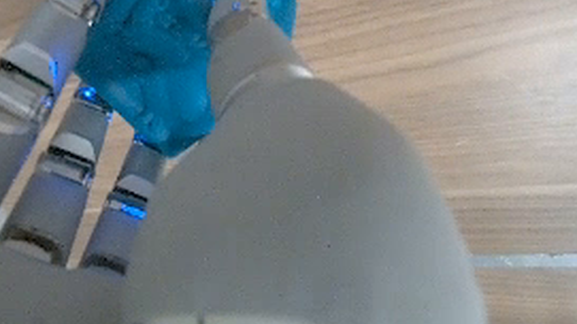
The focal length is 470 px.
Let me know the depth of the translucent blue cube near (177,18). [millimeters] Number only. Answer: 136
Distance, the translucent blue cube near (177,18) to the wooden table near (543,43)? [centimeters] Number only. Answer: 17.6
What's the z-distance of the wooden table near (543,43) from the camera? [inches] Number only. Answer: 9.4
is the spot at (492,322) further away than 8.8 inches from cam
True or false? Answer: true
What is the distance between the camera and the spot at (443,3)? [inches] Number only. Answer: 8.8
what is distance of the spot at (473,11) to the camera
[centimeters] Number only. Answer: 22.6
